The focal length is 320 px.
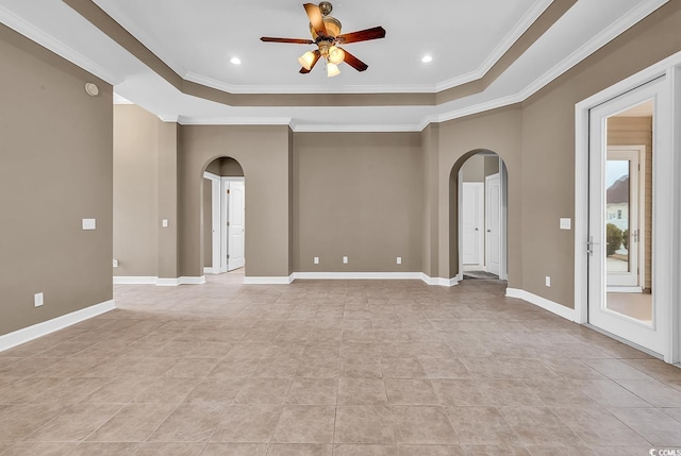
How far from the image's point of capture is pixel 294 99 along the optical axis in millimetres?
5340

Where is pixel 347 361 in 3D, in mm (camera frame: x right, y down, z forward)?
(58, 1120, 2709)

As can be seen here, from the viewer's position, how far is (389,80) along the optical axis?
5.01m

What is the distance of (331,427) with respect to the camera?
1.84 metres

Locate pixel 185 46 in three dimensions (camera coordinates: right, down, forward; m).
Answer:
(-1.92, -2.26, 4.03)

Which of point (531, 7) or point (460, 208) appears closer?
point (531, 7)

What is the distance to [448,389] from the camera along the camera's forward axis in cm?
225

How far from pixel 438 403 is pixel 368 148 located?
5264 millimetres

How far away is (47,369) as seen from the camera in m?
2.59

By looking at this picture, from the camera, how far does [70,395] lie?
2186 millimetres

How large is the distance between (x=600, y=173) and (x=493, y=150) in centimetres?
195

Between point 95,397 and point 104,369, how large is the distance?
48 centimetres

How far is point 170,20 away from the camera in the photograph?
3.51 m

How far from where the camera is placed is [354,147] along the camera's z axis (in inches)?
259

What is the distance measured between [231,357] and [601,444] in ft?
8.41

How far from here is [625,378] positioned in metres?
2.39

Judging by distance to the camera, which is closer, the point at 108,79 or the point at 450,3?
the point at 450,3

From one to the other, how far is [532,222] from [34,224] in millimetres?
6053

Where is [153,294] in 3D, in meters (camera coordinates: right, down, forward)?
(-3.02, 1.08, 5.24)

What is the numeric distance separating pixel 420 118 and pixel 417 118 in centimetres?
6

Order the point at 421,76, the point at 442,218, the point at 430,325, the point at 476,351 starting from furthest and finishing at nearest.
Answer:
the point at 442,218 → the point at 421,76 → the point at 430,325 → the point at 476,351

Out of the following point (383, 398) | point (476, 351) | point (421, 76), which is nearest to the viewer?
point (383, 398)

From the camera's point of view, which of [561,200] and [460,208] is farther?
[460,208]
